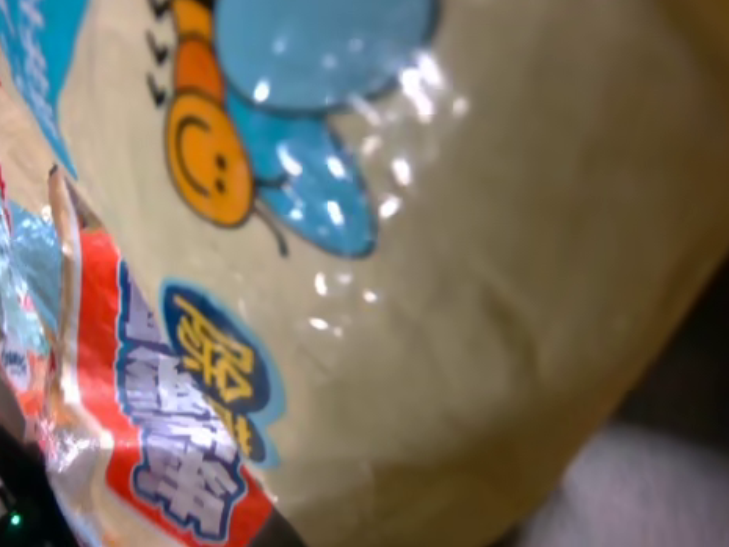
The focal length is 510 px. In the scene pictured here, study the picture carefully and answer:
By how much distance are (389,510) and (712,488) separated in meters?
0.05

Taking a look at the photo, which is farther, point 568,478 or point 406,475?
point 568,478

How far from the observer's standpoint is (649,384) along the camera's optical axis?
0.248 ft

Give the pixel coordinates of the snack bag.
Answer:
(480, 271)

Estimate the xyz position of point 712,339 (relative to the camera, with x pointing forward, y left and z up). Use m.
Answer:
(0.068, -0.045, -0.009)

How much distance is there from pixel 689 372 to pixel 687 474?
1.8 cm

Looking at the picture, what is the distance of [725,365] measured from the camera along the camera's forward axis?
6.8cm

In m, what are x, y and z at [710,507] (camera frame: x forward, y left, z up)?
(0.077, -0.052, -0.035)

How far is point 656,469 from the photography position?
0.264 ft

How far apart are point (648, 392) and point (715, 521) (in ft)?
0.07

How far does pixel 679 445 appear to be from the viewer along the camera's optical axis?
0.251ft

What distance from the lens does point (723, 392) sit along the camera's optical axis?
6.9 centimetres

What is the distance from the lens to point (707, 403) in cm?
7.1

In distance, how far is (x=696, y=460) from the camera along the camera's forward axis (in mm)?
76

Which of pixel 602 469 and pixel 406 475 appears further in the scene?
pixel 602 469

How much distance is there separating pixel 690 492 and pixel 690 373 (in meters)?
0.02

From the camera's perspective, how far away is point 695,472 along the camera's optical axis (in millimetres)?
77
